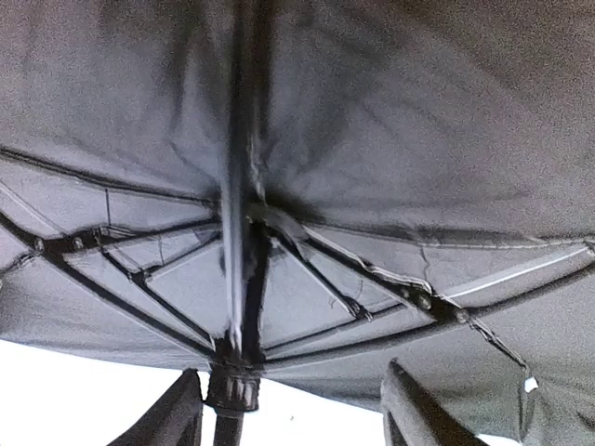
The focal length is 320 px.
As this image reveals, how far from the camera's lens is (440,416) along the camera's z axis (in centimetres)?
6.1

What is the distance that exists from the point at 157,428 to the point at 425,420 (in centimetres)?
6.2

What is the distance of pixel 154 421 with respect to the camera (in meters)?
0.061

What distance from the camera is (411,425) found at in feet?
0.219

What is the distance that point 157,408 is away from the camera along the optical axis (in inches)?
2.63

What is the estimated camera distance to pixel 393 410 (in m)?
0.079

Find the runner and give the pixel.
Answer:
(231, 386)

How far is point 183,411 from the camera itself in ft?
0.237

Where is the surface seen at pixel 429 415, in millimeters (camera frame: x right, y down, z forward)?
(33, 46, 61)

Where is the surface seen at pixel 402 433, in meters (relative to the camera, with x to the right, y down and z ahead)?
(0.033, 0.062, 0.075)

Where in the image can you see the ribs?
[388,284]

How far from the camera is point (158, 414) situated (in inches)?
2.52

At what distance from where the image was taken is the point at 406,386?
0.251 ft
